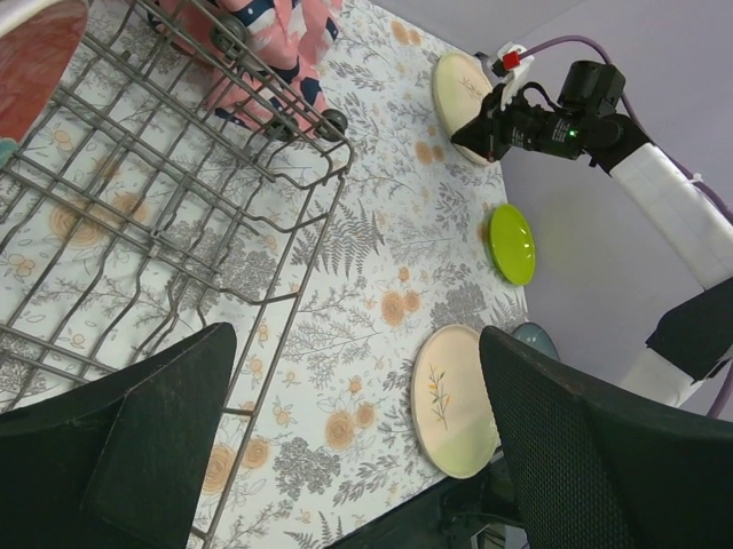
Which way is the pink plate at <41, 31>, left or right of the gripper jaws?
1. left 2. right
1
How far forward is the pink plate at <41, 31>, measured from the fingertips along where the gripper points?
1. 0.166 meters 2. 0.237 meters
1
